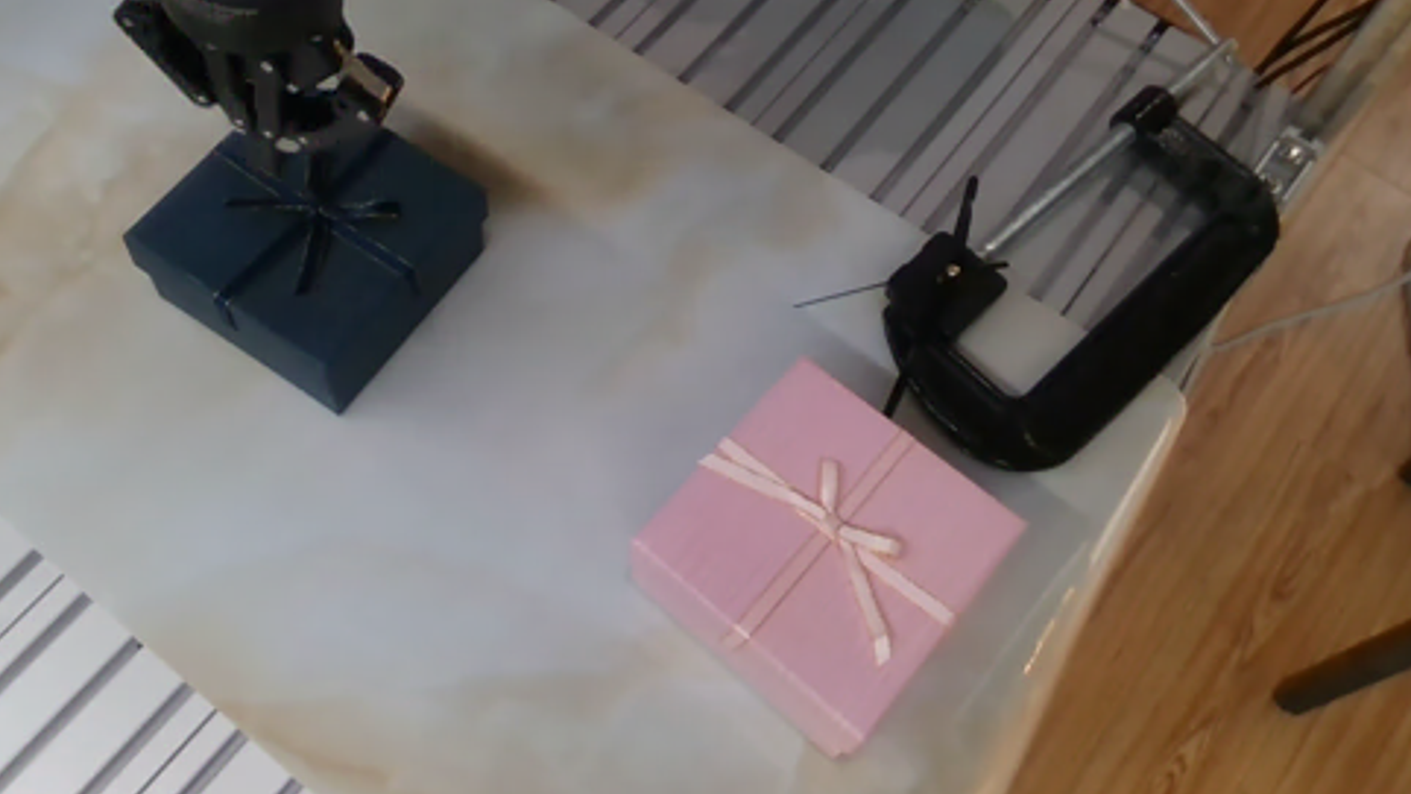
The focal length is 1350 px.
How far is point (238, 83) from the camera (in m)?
0.594
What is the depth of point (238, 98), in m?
0.599
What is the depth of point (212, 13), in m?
0.516
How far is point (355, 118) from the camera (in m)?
0.581
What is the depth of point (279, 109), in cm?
59.4
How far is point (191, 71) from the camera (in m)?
0.603
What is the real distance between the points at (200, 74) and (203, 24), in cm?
8.7
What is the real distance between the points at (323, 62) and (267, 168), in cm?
10.3
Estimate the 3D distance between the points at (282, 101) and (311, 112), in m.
0.020
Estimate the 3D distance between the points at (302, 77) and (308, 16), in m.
0.048
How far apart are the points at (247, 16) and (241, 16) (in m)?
0.002
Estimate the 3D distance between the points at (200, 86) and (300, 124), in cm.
4.9
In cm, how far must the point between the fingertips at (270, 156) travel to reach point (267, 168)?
1.5
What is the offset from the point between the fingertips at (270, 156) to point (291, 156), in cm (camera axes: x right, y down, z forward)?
1.4, 0.2, -1.8
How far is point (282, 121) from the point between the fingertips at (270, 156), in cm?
5.7
